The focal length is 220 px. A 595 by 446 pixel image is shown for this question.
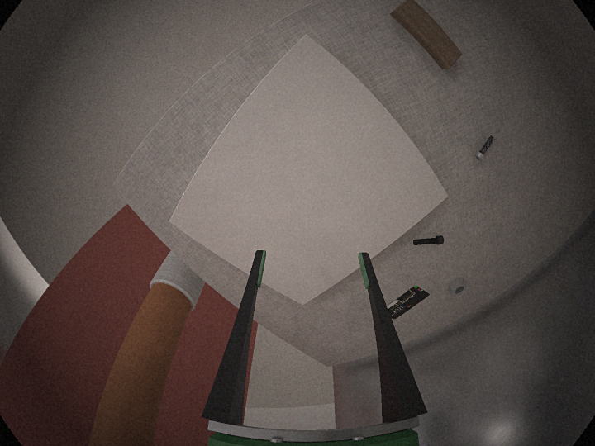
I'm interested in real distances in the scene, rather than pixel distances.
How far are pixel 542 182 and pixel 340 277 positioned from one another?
1.269 ft

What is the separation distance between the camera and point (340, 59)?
0.516ft

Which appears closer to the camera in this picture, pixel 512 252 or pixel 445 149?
pixel 445 149

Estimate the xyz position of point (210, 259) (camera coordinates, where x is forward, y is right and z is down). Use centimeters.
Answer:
(29.1, -12.3, 5.2)

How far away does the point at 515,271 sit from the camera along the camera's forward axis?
30.8 cm

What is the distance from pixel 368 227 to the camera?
0.723ft

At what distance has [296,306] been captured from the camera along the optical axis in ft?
1.123

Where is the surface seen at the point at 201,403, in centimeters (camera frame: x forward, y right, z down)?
(41.1, -25.9, 48.5)

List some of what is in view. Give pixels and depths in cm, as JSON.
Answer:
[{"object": "bolt", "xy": [435, 239], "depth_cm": 25.3}, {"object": "card", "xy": [406, 301], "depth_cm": 33.6}, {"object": "box", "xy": [307, 177], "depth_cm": 19.3}, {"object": "block", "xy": [427, 33], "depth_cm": 12.1}]

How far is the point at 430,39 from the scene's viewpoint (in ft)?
0.406

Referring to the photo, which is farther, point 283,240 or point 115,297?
point 115,297

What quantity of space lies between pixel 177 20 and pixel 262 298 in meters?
1.079

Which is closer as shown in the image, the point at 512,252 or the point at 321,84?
the point at 321,84

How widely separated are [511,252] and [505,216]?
0.376ft

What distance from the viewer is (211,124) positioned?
19.3 cm

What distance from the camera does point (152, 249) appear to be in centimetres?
54.8

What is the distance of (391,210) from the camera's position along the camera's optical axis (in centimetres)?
20.8

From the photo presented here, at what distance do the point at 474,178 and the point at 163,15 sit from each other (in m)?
1.191
